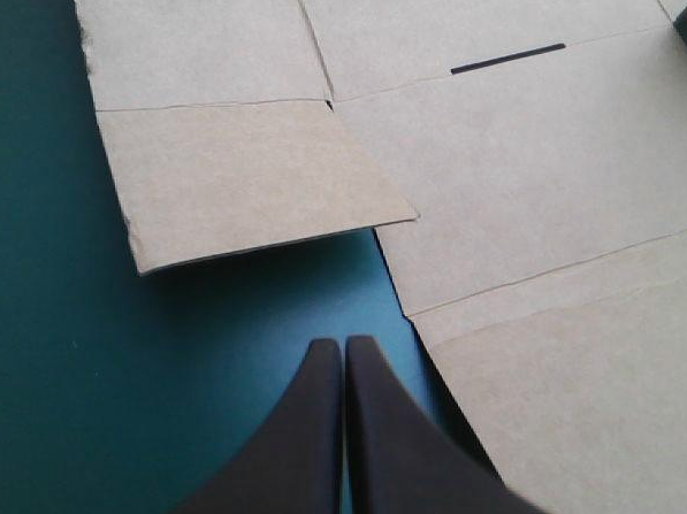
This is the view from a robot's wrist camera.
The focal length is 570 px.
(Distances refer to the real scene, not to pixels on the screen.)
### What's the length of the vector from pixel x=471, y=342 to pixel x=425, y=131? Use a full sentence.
The estimated distance from pixel x=425, y=131 to pixel x=471, y=342 is 92 millimetres.

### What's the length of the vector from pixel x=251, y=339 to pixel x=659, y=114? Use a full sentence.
The estimated distance from pixel x=659, y=114 to pixel x=251, y=339 is 205 millimetres.

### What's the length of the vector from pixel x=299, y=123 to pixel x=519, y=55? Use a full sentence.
The estimated distance from pixel x=519, y=55 to pixel x=299, y=123 is 109 millimetres.

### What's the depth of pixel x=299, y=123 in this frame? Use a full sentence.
Seen from the camera, pixel x=299, y=123 lies at a depth of 240 millimetres.

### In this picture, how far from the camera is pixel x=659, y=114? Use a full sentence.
In camera coordinates, pixel x=659, y=114 has a depth of 257 millimetres.

